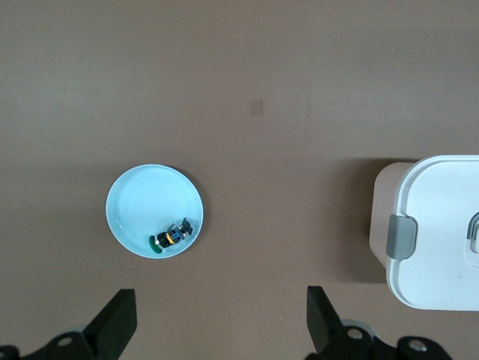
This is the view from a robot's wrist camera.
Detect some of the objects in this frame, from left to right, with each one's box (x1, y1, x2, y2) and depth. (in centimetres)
- light blue plate: [106, 164, 204, 259]; 55.3 cm
- small toy figure: [149, 218, 193, 254]; 51.4 cm
- white plastic storage box: [370, 155, 479, 310]; 41.6 cm

